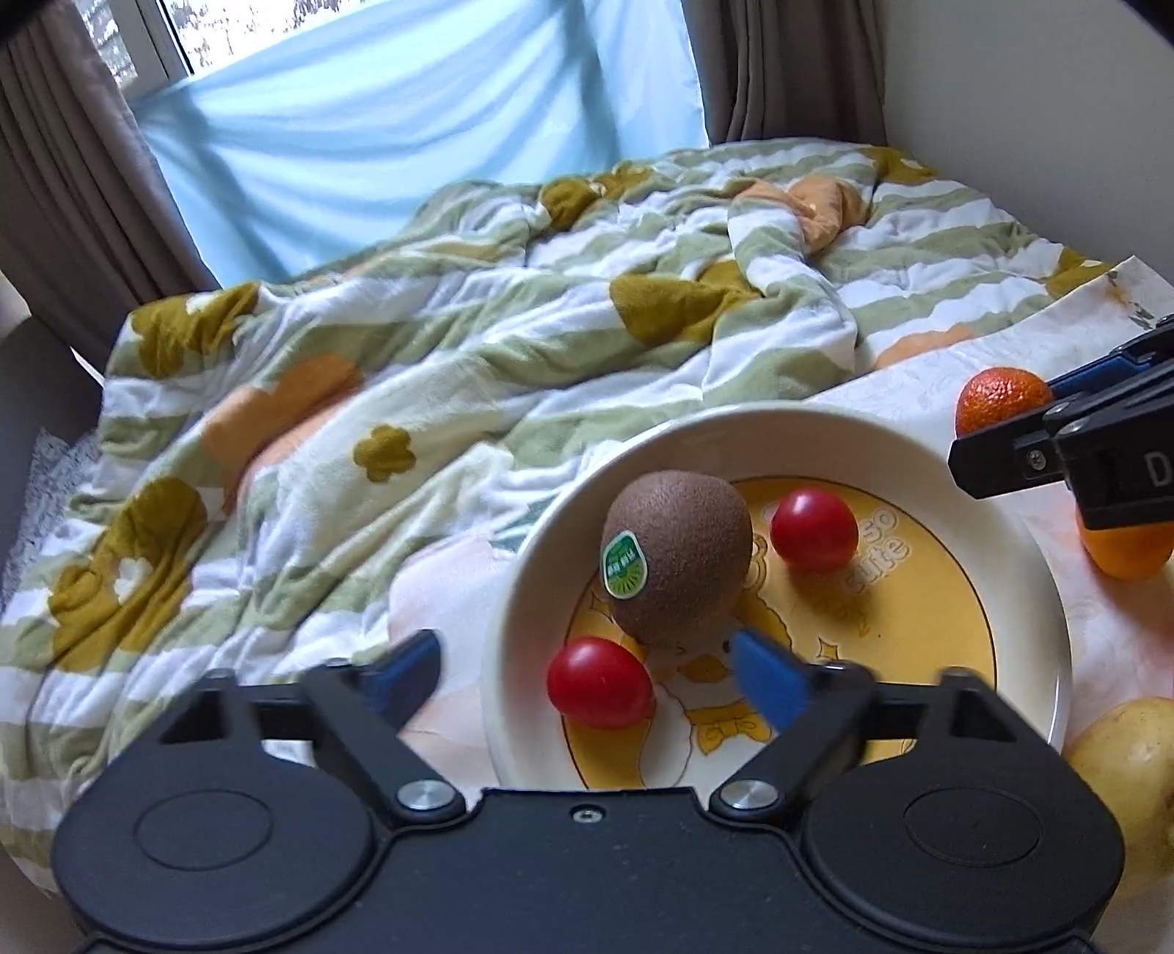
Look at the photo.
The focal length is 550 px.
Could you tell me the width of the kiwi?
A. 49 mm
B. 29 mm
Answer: A.
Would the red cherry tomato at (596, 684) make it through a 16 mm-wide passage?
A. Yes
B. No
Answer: B.
